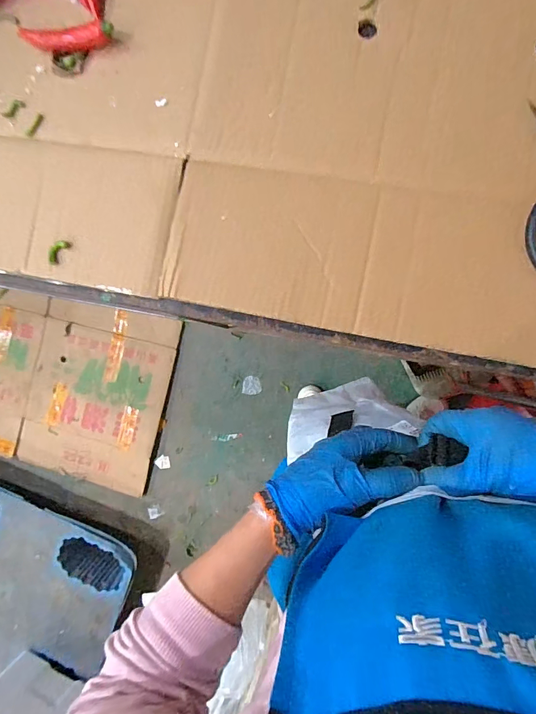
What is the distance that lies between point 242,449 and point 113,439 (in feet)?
1.470

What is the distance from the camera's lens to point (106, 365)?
1306 millimetres

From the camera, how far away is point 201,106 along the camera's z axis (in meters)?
0.398

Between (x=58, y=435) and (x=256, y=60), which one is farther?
(x=58, y=435)

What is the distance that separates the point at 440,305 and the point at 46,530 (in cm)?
136.1

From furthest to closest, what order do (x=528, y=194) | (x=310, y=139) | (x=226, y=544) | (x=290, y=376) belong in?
(x=290, y=376)
(x=310, y=139)
(x=528, y=194)
(x=226, y=544)

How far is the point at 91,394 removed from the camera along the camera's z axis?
1306 mm

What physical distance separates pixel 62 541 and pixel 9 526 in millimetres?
200

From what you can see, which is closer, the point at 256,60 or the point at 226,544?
the point at 226,544

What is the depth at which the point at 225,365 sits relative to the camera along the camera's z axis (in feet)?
4.139

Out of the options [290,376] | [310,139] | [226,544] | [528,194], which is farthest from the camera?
[290,376]

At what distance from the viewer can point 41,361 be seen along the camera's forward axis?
4.381ft

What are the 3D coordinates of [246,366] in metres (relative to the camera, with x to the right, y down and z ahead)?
(-0.069, 0.032, 1.250)

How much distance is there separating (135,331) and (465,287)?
1.119m

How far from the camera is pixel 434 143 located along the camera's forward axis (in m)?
0.371

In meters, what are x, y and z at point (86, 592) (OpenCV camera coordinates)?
(-0.562, 0.727, 1.192)

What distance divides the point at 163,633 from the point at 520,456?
0.977 feet

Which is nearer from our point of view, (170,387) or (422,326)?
(422,326)

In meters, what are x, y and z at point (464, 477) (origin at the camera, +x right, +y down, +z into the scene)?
(0.156, 0.096, 0.306)

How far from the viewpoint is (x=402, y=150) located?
0.376 m

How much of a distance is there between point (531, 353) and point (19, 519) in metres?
1.461

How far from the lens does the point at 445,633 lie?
0.164m

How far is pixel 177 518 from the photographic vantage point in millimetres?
1283
